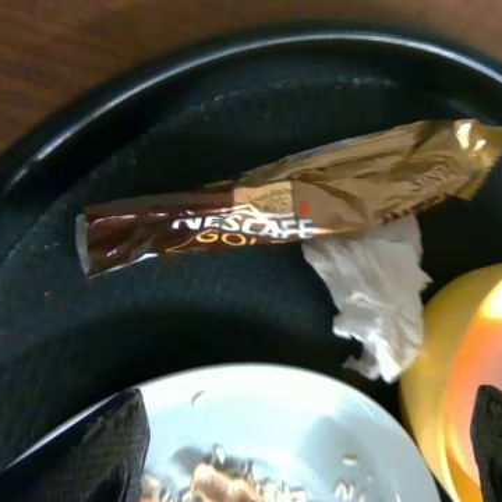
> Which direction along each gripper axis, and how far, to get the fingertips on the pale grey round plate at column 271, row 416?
Travel 0.016 metres left, 0.064 metres down and 0.061 metres forward.
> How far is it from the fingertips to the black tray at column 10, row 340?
Roughly 0.114 metres.
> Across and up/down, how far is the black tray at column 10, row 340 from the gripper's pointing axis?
To line the gripper up with the black tray at column 10, row 340 in its own frame, it should move 0.100 metres left and 0.020 metres down.
